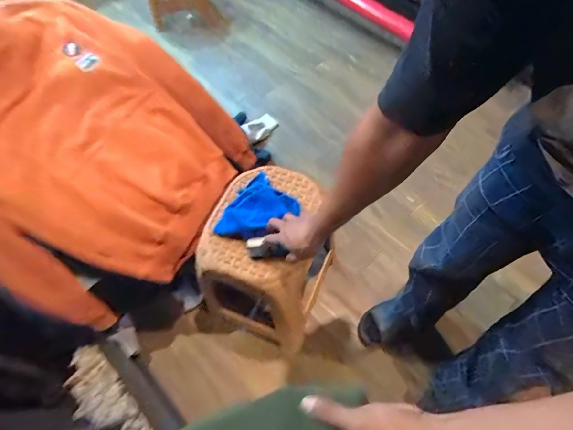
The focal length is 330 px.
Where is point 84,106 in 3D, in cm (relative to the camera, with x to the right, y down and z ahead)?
(-48.3, -26.0, 83.2)

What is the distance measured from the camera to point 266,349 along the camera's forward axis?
111.6 cm

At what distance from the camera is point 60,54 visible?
0.793m

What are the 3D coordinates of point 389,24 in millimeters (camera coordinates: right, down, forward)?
(568, -1044, 1801)

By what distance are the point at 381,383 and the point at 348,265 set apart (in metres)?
0.401

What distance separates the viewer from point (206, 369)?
1098 millimetres

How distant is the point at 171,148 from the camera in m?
0.906

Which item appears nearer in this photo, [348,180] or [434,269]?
[348,180]

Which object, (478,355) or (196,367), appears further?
(196,367)

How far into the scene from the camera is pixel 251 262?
0.738m

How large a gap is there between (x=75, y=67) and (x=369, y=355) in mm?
1135

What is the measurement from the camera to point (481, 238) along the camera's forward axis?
622 mm

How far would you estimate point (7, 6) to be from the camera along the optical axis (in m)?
0.801

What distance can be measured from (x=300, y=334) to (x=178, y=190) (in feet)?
1.864

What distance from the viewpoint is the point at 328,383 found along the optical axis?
1072mm

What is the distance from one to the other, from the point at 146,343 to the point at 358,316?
2.280 ft

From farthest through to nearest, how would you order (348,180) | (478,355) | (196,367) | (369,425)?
(196,367), (478,355), (348,180), (369,425)

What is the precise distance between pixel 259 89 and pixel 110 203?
103.2 cm

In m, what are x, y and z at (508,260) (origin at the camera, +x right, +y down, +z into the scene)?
(0.445, 0.090, 0.645)

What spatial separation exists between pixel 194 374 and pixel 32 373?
18.72 inches

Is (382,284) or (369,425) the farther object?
(382,284)

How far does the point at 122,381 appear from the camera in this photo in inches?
38.13

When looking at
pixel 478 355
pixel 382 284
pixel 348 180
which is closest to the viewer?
pixel 348 180
